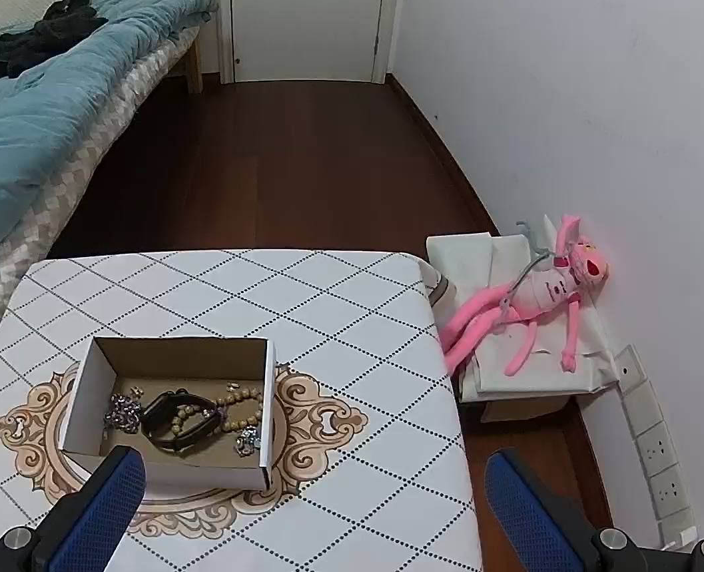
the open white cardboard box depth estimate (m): 0.288
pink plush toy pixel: (537,293)
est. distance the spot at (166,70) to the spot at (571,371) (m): 1.492
